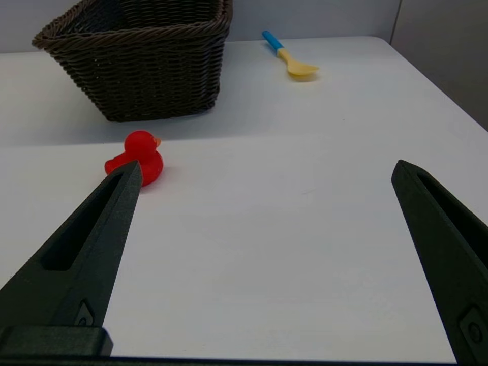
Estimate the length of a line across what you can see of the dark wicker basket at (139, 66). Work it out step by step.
Actual size ≈ 16.3 cm
Edge pixels: (56, 61), (221, 61)
Apparent size = 221 − 56 = 165 px
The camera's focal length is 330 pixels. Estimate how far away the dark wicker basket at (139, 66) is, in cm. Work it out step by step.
Distance = focal length × actual size / apparent size = 330 × 16.3 / 165 = 32.6 cm
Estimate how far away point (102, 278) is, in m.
0.09
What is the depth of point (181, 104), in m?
0.36
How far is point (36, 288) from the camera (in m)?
0.07
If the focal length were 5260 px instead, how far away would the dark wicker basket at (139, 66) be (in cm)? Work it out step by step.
Distance = focal length × actual size / apparent size = 5260 × 16.3 / 165 = 519.6 cm
